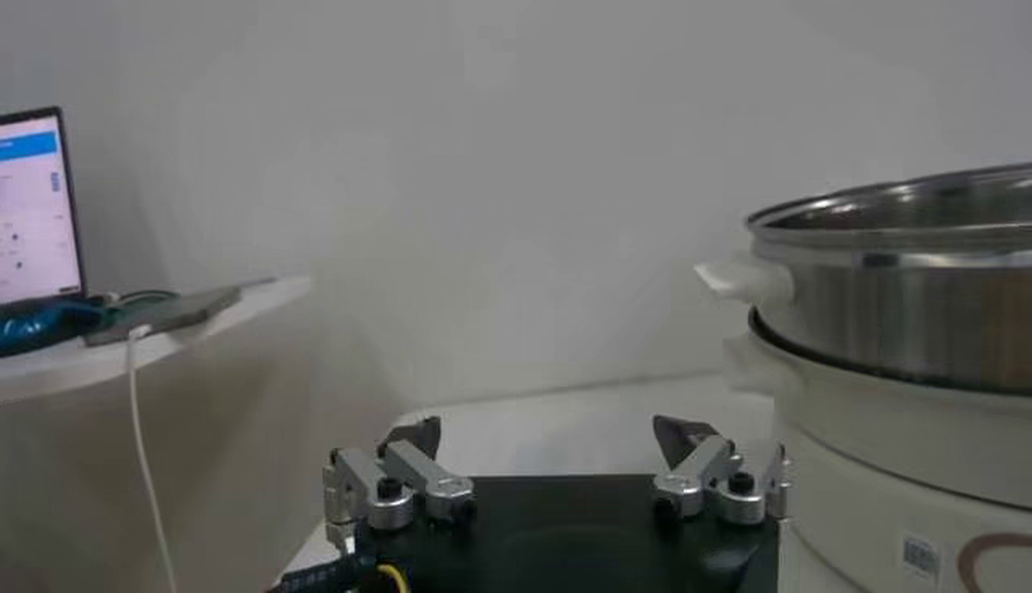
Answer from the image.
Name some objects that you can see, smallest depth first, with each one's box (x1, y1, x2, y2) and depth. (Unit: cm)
1. white electric pot: [779, 425, 1032, 593]; 29.3 cm
2. white cable: [126, 326, 177, 593]; 37.2 cm
3. gray flat device: [84, 287, 242, 346]; 41.3 cm
4. laptop: [0, 106, 85, 311]; 65.5 cm

